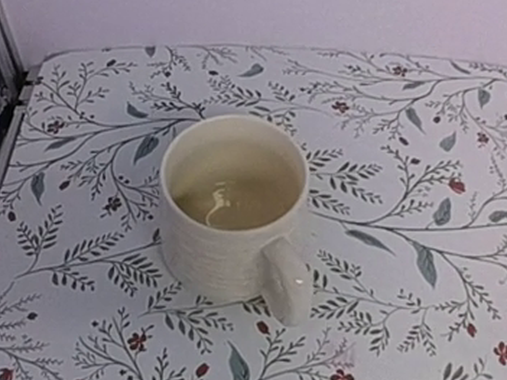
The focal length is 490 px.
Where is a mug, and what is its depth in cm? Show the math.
Position in the image: (233, 171)
Edge pixels: (232, 116), (237, 300)
Size in the image = √((237 − 232)² + (300 − 116)²) = 184 px
Actual size ≈ 12.1 cm
Distance from the camera = focal length × actual size / size in the image = 490 × 12.1 / 184 = 32.2 cm
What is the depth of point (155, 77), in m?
0.448
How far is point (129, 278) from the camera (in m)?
0.344
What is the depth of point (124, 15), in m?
0.437
